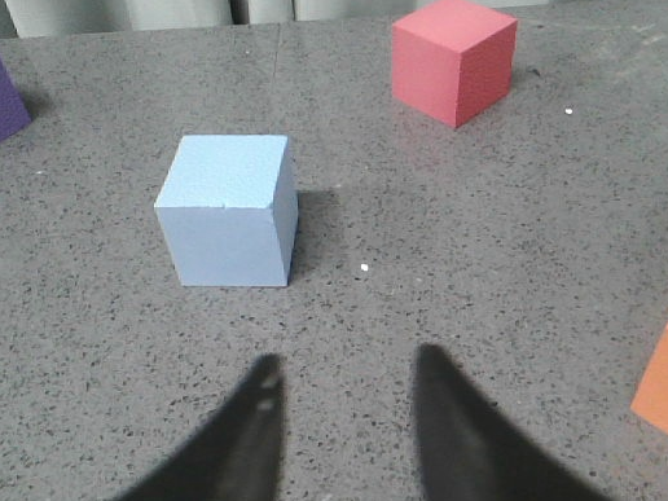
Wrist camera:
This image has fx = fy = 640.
How far back from the lens is the surface at (105, 357)?
A) 13.0 inches B) 21.4 inches
A
How much farther away does the surface at (40, 135) sit than the surface at (297, 316)?
A) 2.4 inches B) 5.1 inches C) 1.1 inches
B
Is the surface at (562, 141) at less than 9 inches from the camera?
A) No B) Yes
A
